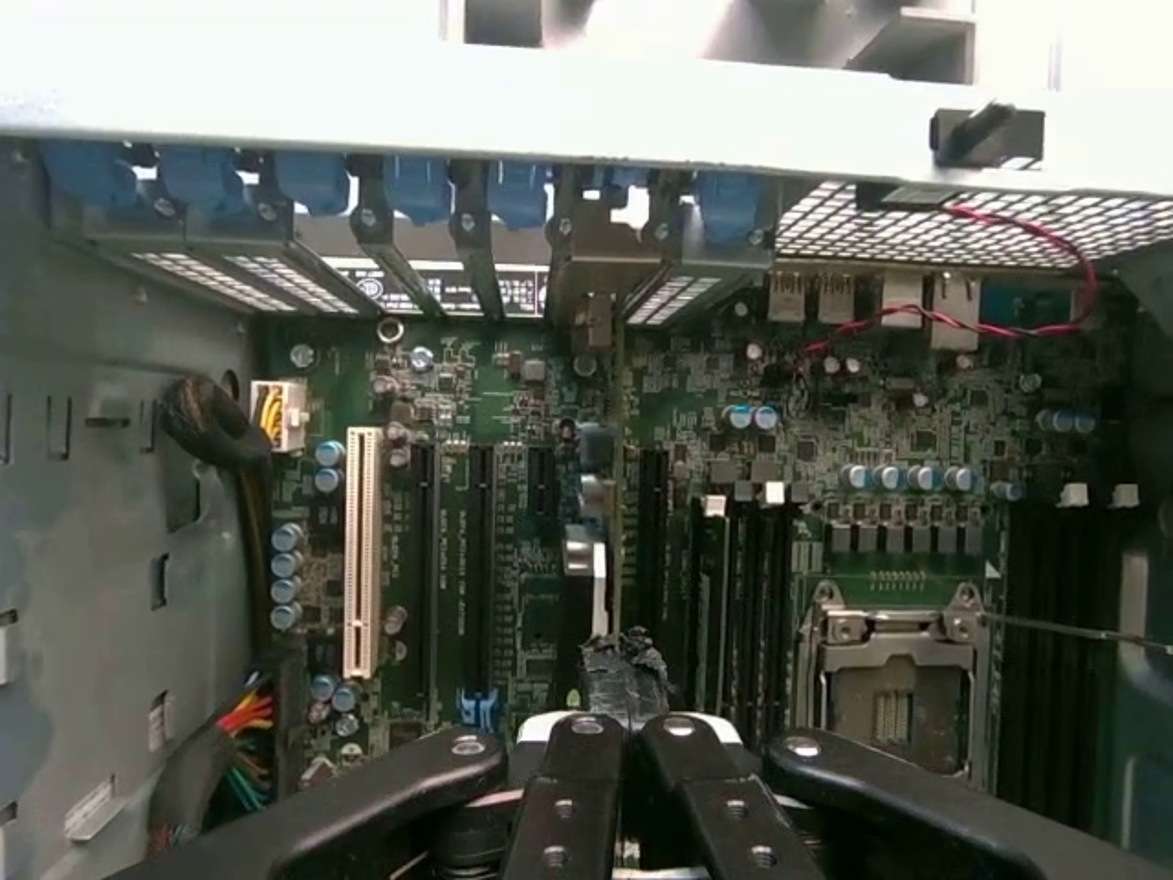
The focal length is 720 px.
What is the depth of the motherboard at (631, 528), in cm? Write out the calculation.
Physical size ≈ 27.1 cm
Edge pixels: (277, 528), (1010, 530)
Size in pixels = sqrt((1010 - 277)^2 + (530 - 528)^2) = 733 px
Distance = focal length * physical size / size in pixels = 720 * 27.1 / 733 = 26.6 cm
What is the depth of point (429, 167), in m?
0.136
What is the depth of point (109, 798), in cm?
17.5
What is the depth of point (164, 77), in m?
0.106
